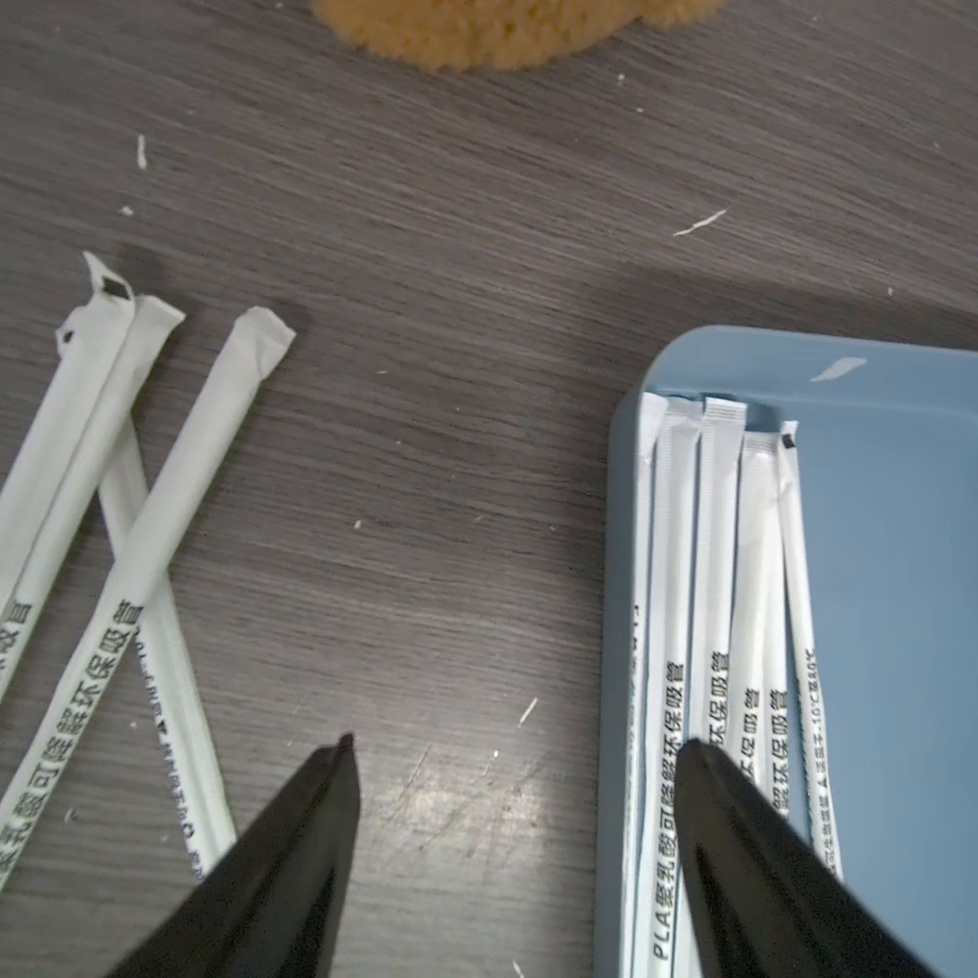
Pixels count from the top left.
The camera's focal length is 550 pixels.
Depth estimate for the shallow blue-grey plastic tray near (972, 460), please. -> 8.5 in
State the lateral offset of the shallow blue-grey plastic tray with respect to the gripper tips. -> right 7.3 in
